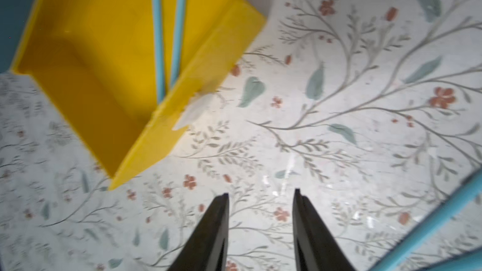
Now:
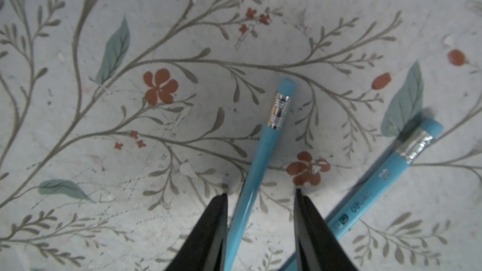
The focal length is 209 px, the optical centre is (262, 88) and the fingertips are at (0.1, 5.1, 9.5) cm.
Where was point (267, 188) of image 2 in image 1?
out of view
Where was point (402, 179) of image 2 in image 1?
out of view
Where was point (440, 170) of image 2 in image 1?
out of view
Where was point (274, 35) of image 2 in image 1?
out of view
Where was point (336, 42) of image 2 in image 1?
out of view
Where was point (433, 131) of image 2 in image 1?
out of view
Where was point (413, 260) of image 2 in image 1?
out of view
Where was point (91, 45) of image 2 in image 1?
[412, 62]
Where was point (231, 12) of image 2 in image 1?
out of view
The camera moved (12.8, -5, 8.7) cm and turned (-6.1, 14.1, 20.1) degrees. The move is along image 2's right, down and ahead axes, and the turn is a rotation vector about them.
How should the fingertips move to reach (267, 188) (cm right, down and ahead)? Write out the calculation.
Match in image 1: out of view, so can't triangulate
Estimated depth ≈ 10.3 cm
Right of the camera ≈ 0.2 cm
Down from the camera ≈ 4.6 cm
Offset = (right, down, depth) - fingertips = (0.2, 4.6, 10.3) - (0.1, 5.1, 9.5) = (0.1, -0.5, 0.8) cm
Between the fingers? maybe
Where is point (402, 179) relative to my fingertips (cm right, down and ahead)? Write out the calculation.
Match in image 1: out of view, so can't triangulate
Estimated depth ≈ 10.1 cm
Right of the camera ≈ 6.8 cm
Down from the camera ≈ 4.2 cm
Offset = (right, down, depth) - fingertips = (6.8, 4.2, 10.1) - (0.1, 5.1, 9.5) = (6.7, -0.9, 0.6) cm
Between the fingers? no
